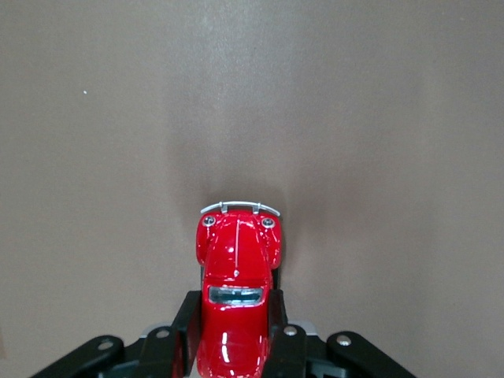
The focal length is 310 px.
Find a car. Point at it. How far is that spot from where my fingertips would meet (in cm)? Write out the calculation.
Where the fingertips would meet: at (235, 307), depth ≈ 16.4 cm
Car: at (239, 234), depth ≈ 15.2 cm
Forward = object depth - fingertip depth = 15.2 - 16.4 = -1.2 cm
Right of the fingertips ≈ 0.3 cm
Down from the fingertips ≈ -4.1 cm
Distance = √(forward² + right² + down²) = √((-1.2)² + 0.3² + (-4.1)²) = 4.3 cm
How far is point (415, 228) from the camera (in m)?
0.172
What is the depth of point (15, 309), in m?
0.191
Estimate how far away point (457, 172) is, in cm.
16.7
